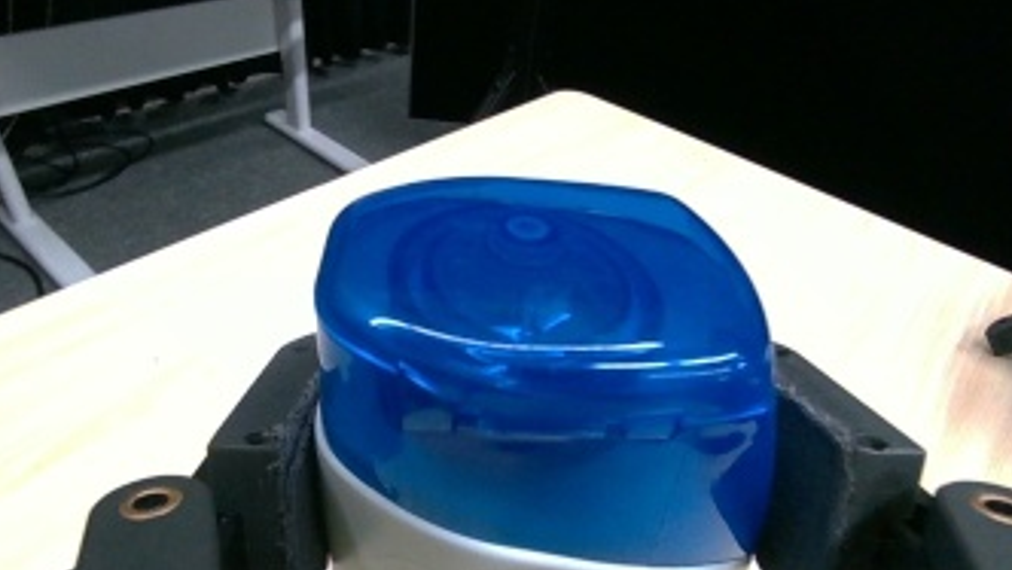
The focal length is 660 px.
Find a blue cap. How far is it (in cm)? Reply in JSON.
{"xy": [547, 364], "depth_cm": 6.5}
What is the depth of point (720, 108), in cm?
102.7
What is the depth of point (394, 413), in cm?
6.8
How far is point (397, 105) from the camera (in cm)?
213.1
